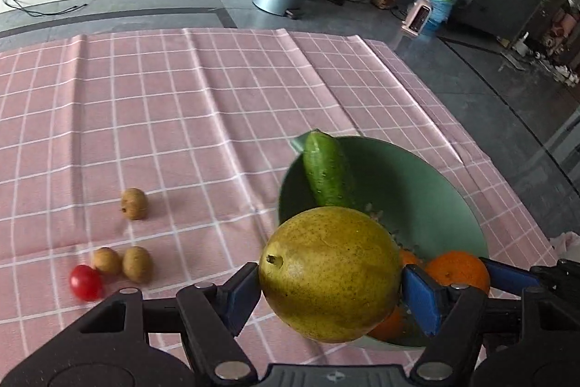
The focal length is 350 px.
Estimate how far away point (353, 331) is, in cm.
12.2
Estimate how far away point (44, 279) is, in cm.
19.1
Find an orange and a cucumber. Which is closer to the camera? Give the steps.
Orange: pixel (454, 266), depth ≈ 20.2 cm
Cucumber: pixel (326, 166), depth ≈ 25.7 cm
Comparison: 20.2 < 25.7
Answer: orange
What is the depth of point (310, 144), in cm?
25.9
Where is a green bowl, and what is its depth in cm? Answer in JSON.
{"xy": [398, 187], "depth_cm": 34.9}
